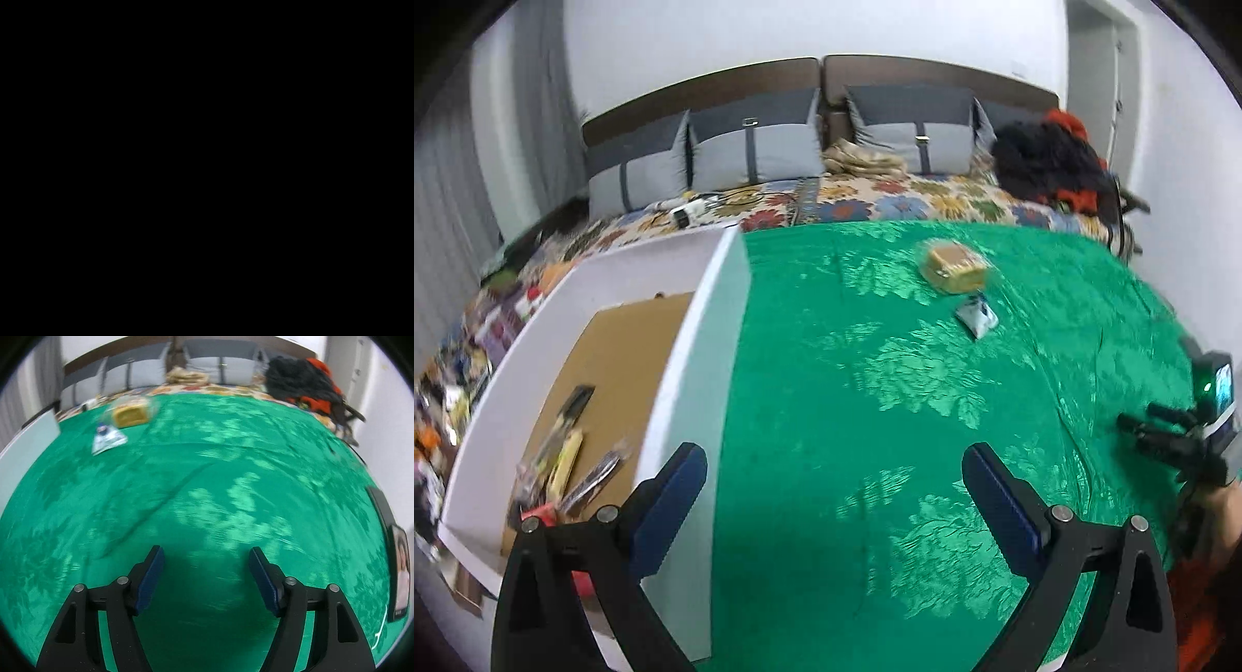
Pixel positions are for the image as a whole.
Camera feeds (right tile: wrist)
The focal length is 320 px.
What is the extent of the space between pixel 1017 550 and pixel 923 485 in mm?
191

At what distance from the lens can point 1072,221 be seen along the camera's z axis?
86.6cm

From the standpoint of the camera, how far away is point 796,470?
26.1 centimetres

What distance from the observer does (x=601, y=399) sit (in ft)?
1.057

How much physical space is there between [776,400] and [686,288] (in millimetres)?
272

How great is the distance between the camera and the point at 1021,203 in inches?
37.55

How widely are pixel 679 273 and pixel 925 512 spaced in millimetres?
450

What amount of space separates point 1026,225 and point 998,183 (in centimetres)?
42.7

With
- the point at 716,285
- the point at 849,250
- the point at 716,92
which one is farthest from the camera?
the point at 716,92

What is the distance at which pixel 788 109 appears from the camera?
101.5 cm

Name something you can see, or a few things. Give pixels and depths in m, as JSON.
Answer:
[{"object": "flower-patterned bedspread", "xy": [879, 201], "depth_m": 0.891}, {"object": "small white-and-blue sachet", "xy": [977, 318], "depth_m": 0.350}, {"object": "white box", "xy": [720, 321], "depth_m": 0.314}, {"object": "green cloth", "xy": [854, 414], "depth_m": 0.298}]

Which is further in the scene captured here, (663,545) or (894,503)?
(894,503)

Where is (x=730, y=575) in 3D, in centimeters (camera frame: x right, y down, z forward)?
(-7.9, 17.1, 19.5)

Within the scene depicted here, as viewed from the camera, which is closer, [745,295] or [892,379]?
[892,379]

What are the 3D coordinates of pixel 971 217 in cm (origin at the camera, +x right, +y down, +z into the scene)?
(41.2, -40.5, 81.7)

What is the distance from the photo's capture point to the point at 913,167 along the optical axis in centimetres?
113.1

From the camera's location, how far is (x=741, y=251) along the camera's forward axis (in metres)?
0.419

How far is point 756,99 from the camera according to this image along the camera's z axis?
0.993 metres
